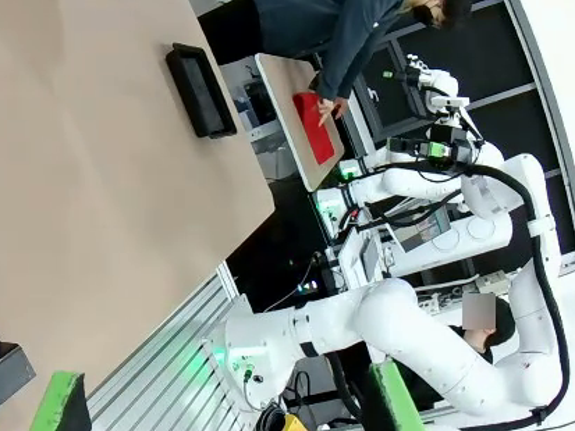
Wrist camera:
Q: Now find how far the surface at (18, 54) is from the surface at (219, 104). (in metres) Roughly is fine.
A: Approx. 0.51 metres.
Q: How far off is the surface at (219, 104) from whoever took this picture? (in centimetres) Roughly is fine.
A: Approx. 98 centimetres.
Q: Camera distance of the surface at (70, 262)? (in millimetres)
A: Approx. 489 millimetres.
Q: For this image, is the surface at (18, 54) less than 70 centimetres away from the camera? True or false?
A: True.
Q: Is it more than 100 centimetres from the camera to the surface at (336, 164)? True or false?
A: True.
